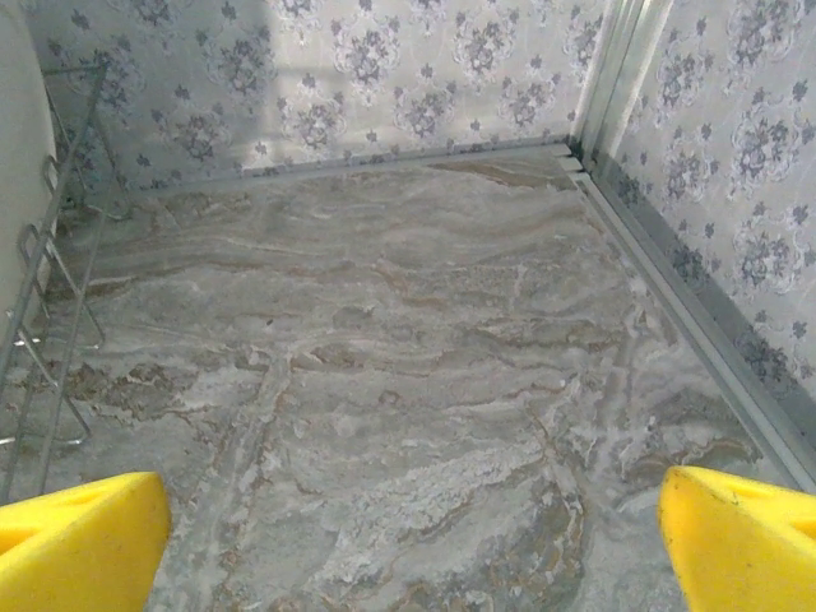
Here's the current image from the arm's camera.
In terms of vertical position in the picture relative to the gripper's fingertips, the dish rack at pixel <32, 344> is further up.
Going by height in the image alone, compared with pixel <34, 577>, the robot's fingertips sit higher.
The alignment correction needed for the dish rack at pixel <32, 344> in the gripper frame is 23.6 cm to the left and 8.1 cm down.
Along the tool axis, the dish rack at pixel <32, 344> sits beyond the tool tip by 20.0 cm.
